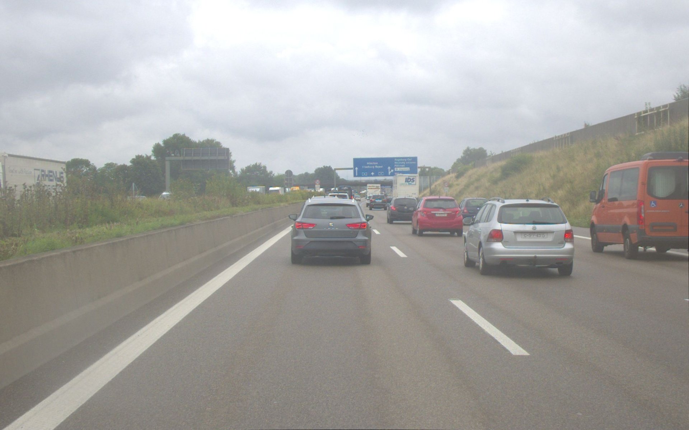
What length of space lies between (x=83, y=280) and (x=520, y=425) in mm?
5853

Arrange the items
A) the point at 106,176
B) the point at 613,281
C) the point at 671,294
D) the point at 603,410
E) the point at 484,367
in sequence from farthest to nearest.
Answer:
1. the point at 106,176
2. the point at 613,281
3. the point at 671,294
4. the point at 484,367
5. the point at 603,410

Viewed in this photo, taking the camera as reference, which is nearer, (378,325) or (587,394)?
(587,394)

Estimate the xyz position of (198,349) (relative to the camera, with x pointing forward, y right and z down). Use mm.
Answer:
(11944, -1394, 1345)

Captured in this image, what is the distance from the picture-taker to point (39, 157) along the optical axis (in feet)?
219

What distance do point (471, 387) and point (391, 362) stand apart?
1474mm

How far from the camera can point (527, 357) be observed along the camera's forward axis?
1164 centimetres

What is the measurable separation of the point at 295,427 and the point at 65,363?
364cm

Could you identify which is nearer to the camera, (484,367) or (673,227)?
(484,367)

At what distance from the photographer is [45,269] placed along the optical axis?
11104 millimetres

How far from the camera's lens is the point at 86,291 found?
41.3 feet

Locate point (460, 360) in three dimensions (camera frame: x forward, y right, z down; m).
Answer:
(11.30, 1.09, 1.37)

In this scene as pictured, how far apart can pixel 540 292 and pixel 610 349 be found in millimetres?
6862

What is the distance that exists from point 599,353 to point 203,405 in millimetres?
4770

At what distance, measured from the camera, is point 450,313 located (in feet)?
52.2

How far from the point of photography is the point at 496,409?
8775 mm

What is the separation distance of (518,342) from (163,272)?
22.1ft

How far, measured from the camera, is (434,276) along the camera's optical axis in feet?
75.4

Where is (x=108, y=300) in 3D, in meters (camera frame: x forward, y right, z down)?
(13.58, -2.59, 0.99)

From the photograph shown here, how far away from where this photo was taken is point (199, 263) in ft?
72.0

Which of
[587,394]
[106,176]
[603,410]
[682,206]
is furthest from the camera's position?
[682,206]

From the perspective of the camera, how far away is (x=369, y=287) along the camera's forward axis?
782 inches

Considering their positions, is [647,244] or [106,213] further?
[647,244]
